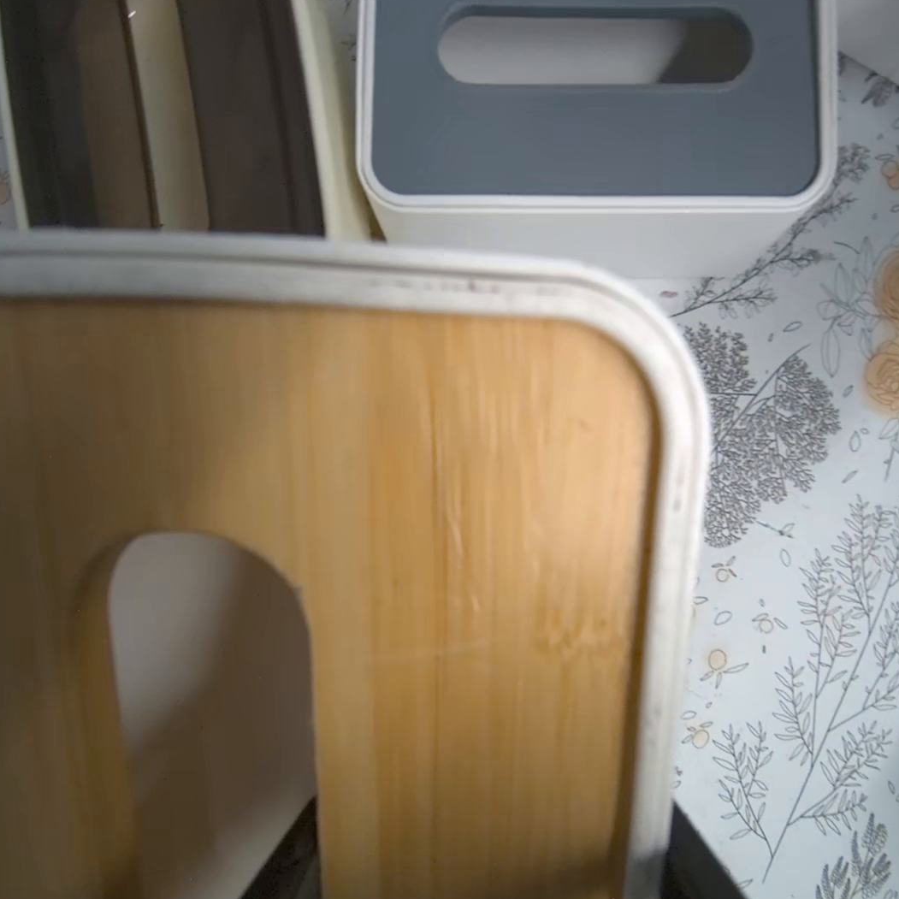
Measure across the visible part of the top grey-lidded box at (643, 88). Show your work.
Physical size ≈ 16.8 cm
Edges: (372, 88), (818, 88)
Size in pixels = 818 − 372 = 446 px
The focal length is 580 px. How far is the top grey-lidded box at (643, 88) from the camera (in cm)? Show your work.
Depth = focal length × physical size ÷ size in pixels = 580 × 16.8 ÷ 446 = 21.8 cm
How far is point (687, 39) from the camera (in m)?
0.233
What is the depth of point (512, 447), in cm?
6.4
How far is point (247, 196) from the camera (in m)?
0.211
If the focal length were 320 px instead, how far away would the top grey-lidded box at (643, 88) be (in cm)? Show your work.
Depth = focal length × physical size ÷ size in pixels = 320 × 16.8 ÷ 446 = 12.1 cm
